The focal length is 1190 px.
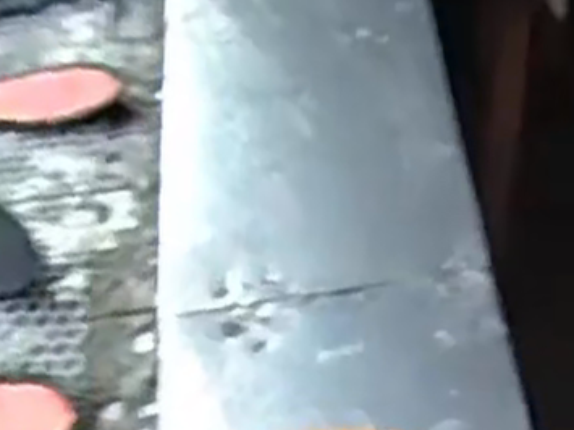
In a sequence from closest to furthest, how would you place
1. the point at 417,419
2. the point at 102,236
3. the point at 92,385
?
1. the point at 417,419
2. the point at 92,385
3. the point at 102,236

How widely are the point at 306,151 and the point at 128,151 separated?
159mm

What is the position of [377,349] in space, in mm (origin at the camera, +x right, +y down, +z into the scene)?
(62, 92, 815)

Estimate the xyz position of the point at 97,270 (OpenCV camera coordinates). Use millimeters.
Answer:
(-141, 41, 924)

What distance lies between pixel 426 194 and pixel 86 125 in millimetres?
311

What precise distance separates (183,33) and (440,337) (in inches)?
17.17

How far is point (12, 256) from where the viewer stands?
930 millimetres

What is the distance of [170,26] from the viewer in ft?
3.693

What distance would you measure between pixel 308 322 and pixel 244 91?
0.796 feet

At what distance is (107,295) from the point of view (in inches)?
35.77

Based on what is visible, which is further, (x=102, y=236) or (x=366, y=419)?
(x=102, y=236)

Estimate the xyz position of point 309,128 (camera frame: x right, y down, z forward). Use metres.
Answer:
(0.018, -0.070, 0.959)

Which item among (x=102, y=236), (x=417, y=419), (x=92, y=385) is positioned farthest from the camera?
(x=102, y=236)

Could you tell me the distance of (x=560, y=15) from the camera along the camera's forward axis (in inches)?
61.24

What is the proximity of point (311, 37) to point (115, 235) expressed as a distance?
0.261m

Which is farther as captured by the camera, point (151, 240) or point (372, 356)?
point (151, 240)

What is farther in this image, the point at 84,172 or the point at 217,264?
the point at 84,172

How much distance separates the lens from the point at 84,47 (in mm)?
1151

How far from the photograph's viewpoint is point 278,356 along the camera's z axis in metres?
0.819

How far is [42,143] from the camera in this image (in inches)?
40.47

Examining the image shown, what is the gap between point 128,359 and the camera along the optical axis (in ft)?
2.854

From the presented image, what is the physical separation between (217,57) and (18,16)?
240 millimetres

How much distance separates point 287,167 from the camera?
0.939m
